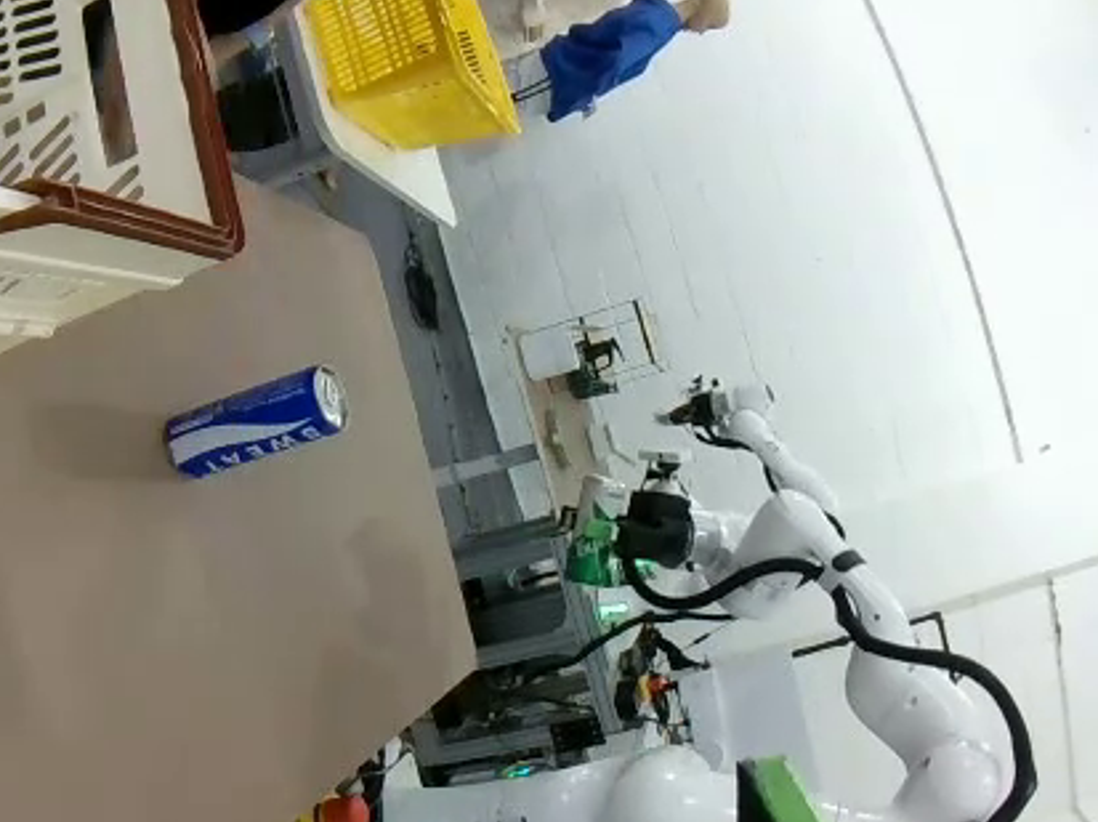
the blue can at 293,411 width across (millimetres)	52
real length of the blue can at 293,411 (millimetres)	136
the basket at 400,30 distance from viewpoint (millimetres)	1224
